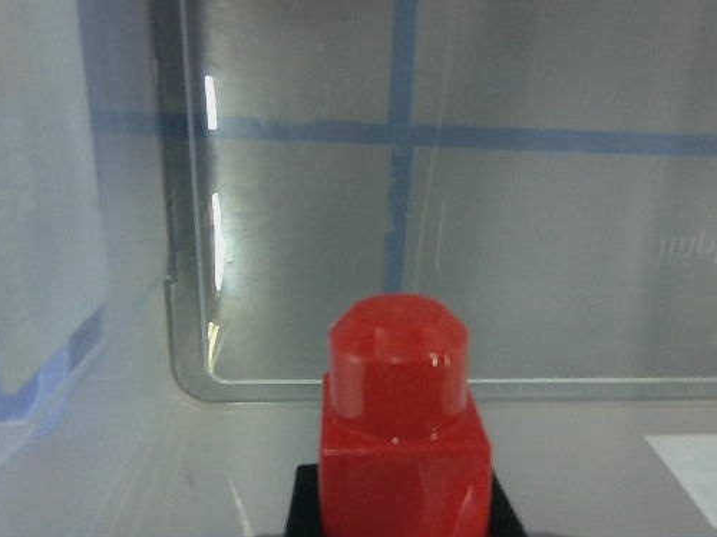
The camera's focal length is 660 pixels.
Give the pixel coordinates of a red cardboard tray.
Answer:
I don't see the red cardboard tray anywhere in the frame.
Where along the depth axis is the spot at pixel x=85, y=145, counting from the camera in millimetres? Roughly is fine. Tell me briefly.
Answer:
I'd estimate 215 millimeters.
red block visible?
Answer:
Yes.
I need to know: is the spot at pixel x=670, y=347 over 200 millimeters from the camera?
Answer:
Yes.
